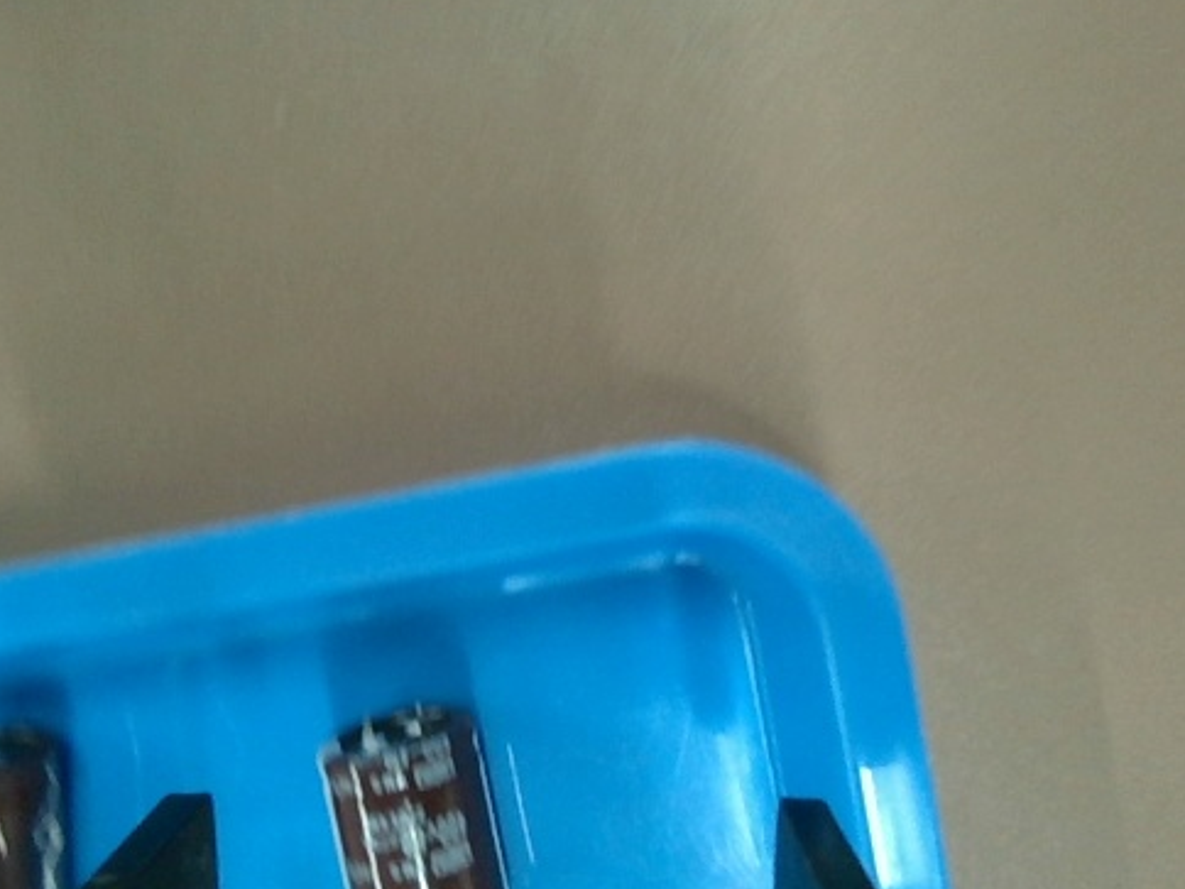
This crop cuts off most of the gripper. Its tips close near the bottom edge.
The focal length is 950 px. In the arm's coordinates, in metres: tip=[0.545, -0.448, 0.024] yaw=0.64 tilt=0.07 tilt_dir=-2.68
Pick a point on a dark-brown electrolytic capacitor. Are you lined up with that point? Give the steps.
Dark-brown electrolytic capacitor: pixel (417, 855)
Spot straight below the gripper: (500, 835)
Offset right in the picture ≈ -0.014 m
Offset up in the picture ≈ -0.001 m
Picture right, in the arm's axes = (cos(yaw), sin(yaw)) = (cos(0.64), sin(0.64)) = (0.802, 0.597)
Picture up, in the arm's axes = (-sin(yaw), cos(yaw)) = (-0.597, 0.802)
Move = offset right · picture right + offset up · picture up = -0.014 · (0.802, 0.597) + (-0.001) · (-0.597, 0.802) = (-0.011, -0.009) m
Goal = tip + move = (0.545, -0.448) + (-0.011, -0.009) = (0.534, -0.457) m
Distance to move = √((-0.011)² + (-0.009)²) = 0.014 m
Lined up (within 0.02 m)? 0.014 < 0.02, so yes
